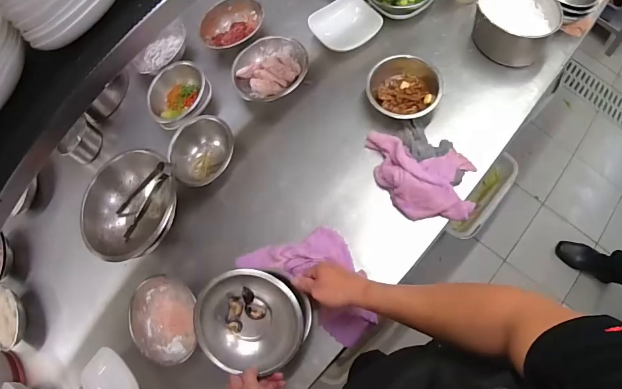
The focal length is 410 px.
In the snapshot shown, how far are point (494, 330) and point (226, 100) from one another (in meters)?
0.78

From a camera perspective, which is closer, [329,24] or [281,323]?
[281,323]

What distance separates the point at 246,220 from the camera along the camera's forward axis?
0.82 metres

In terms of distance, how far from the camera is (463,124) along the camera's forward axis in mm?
801

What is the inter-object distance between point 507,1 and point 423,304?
2.400ft

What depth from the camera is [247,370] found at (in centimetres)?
60.2

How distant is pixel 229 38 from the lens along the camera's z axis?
0.96 m

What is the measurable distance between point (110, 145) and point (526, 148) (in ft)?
5.50

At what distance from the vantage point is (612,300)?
133.7cm

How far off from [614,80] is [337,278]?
6.782 ft

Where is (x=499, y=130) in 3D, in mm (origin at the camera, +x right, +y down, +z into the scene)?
(397, -136, 792)

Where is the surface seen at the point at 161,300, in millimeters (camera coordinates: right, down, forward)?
(-317, 215, 784)

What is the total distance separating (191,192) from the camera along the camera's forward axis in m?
0.85

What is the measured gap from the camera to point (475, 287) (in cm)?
44.9

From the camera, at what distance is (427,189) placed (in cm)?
72.7

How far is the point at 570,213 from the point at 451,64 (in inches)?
44.69

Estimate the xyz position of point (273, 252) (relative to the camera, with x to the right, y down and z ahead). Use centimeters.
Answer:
(-7.4, 11.0, 77.7)

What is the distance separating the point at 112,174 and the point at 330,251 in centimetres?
51.0

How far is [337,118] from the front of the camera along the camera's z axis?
87.2 centimetres
